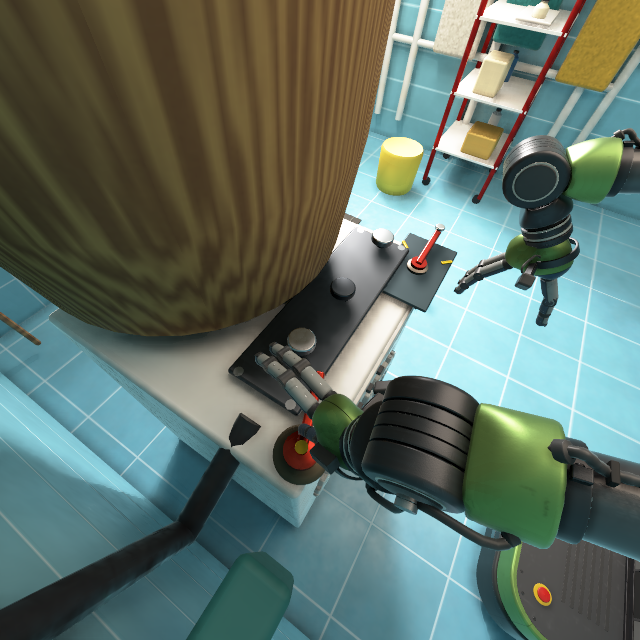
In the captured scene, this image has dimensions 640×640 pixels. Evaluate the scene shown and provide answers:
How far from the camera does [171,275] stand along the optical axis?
0.398m

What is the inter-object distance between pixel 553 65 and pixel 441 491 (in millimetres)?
2950

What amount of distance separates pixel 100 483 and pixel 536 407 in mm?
1733

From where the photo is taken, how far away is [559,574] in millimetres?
920

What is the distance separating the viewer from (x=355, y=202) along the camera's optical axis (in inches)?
92.03

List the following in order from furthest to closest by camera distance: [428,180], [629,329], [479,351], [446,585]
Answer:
[428,180]
[629,329]
[479,351]
[446,585]

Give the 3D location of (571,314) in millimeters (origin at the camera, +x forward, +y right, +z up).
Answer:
(1823, 1432, 31)

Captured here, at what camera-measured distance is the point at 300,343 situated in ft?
1.840

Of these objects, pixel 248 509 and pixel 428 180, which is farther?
pixel 428 180

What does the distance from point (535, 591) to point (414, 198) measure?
88.76 inches

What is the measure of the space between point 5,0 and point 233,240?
9.10 inches

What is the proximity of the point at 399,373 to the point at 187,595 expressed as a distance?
116.3 centimetres

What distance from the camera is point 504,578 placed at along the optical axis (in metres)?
0.938

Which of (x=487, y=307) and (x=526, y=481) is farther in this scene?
(x=487, y=307)

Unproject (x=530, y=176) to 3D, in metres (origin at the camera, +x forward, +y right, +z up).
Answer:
(0.397, 0.261, 0.178)

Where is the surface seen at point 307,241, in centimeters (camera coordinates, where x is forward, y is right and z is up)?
(48.7, -1.9, 12.0)

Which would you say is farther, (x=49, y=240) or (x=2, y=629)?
(x=49, y=240)

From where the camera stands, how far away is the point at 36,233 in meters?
0.321

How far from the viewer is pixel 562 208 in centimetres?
41.3

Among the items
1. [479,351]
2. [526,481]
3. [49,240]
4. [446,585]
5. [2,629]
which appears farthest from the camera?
[479,351]

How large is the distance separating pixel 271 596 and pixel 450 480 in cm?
20.3

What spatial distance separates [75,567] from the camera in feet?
1.423

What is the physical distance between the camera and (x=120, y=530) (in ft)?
2.256
